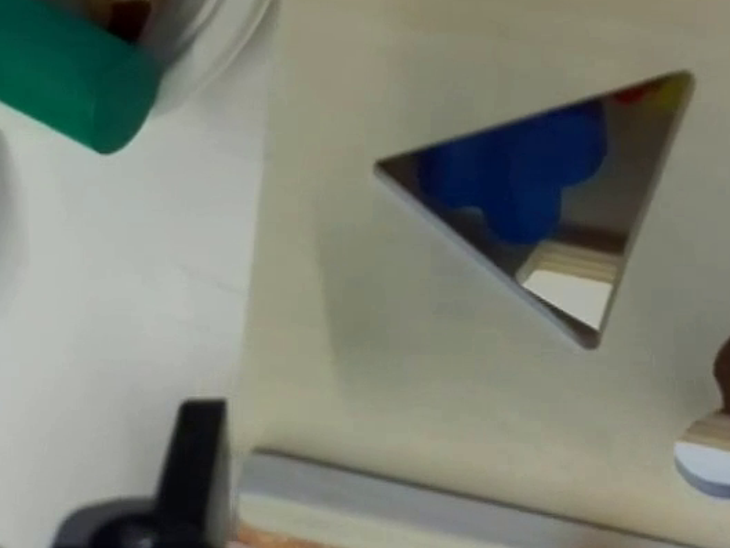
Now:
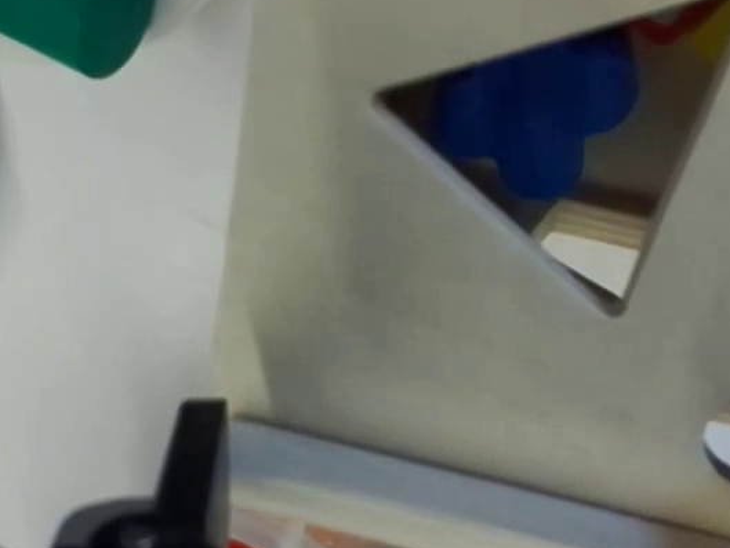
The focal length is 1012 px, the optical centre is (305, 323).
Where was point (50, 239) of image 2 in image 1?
[53, 289]
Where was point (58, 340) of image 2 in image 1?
[57, 381]
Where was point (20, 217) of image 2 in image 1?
[25, 268]
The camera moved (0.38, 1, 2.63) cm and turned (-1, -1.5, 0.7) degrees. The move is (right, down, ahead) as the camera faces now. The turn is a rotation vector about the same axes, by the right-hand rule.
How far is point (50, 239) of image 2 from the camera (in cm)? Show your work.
In image 1: (53, 289)
Lens distortion: small
With the camera's turn undone = (53, 289) rotated by (1, 1.5, -0.7) degrees = (80, 274)
Disparity in y = 274 - 239 = 35 px
Pixels from centre = 274 - 323 = -49 px
Depth = (focal length × move down - pixels from centre × move ahead) / disparity = (1012 × 1 - (-49) × 2.63) / 35 = (1012 - (-128.87)) / 35 = 1140.87 / 35 = 32.6 cm
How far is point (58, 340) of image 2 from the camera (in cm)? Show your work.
In image 1: (57, 381)
Lens distortion: small
With the camera's turn undone = (57, 381) rotated by (1, 1.5, -0.7) degrees = (86, 366)
Disparity in x = 86 - 58 = 28 px
Pixels from centre = 86 - 305 = -219 px
Depth = (focal length × move right - pixels from centre × move ahead) / disparity = (1012 × 0.38 - (-219) × 2.63) / 28 = (384.56 - (-575.97)) / 28 = 960.53 / 28 = 34.3 cm
